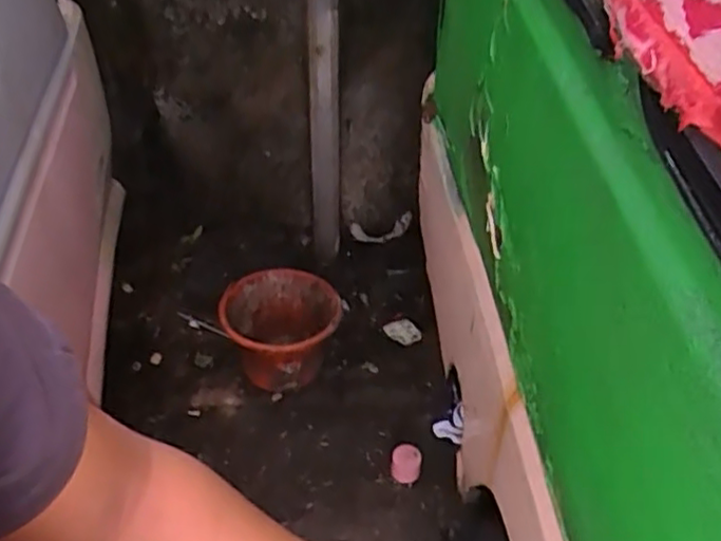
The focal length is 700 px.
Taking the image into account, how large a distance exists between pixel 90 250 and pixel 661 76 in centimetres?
108.5

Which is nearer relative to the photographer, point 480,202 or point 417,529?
point 480,202

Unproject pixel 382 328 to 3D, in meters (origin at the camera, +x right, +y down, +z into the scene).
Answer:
(0.056, 0.144, 1.756)

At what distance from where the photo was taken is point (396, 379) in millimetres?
1643

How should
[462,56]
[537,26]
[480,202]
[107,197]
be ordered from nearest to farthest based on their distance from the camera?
[537,26] → [480,202] → [462,56] → [107,197]

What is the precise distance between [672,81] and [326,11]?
1173 millimetres

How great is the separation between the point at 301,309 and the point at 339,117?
499 mm

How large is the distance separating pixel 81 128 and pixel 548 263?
37.04 inches

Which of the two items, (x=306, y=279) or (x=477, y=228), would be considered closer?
(x=477, y=228)

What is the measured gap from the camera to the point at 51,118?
1.054 m

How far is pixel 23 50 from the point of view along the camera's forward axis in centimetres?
97.5

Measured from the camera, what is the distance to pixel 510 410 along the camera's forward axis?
0.745 meters

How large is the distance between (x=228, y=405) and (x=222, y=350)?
0.140m

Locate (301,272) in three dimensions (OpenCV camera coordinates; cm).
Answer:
(-13.7, 0.4, 164.1)

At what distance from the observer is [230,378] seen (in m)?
1.629

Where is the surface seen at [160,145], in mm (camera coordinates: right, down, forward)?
(-481, -302, 1715)

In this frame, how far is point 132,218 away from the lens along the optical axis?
68.99 inches

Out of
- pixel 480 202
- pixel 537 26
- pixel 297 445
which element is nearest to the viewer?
pixel 537 26

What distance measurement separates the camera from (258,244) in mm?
1914

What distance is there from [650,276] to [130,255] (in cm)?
151.4

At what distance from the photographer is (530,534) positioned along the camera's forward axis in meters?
0.758

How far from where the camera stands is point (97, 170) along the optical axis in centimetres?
133.9

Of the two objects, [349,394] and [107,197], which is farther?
[349,394]
